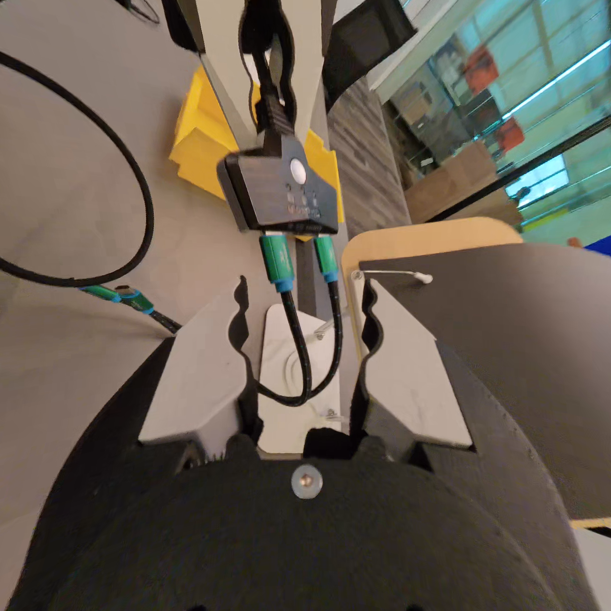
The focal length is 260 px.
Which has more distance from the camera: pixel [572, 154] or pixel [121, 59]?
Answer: pixel [572, 154]
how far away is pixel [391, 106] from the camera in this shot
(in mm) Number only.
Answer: 4707
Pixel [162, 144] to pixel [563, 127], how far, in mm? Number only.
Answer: 6167
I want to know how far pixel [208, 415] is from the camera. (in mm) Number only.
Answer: 65
